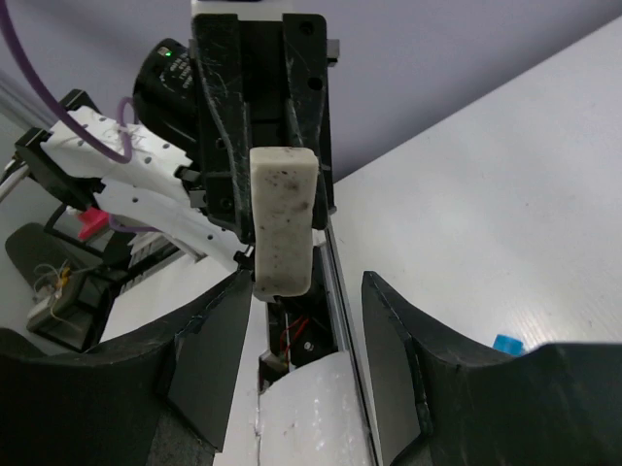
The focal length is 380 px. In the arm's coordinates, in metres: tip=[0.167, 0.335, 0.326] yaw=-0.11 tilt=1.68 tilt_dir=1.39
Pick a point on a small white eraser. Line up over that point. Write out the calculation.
Small white eraser: pixel (284, 172)
Spot straight below the gripper: (304, 279)
Gap right in the picture ≈ 0.021 m (measured parallel to the ground, though from here the point appears left of the landing spot)
Gap up in the picture ≈ 0.000 m
Picture right, in the arm's axes = (cos(yaw), sin(yaw)) = (cos(-0.11), sin(-0.11)) = (0.994, -0.110)
Picture up, in the arm's axes = (-sin(yaw), cos(yaw)) = (0.110, 0.994)
Move = gap right * picture right + gap up * picture up = 0.021 * (0.994, -0.110) + 0.000 * (0.110, 0.994) = (0.021, -0.002) m
New position = tip + move = (0.167, 0.335) + (0.021, -0.002) = (0.188, 0.333) m
Length of the move = sqrt(0.021^2 + (-0.002)^2) = 0.021 m
Lined up before moving (within 0.02 m)? 0.021 >= 0.02, so no
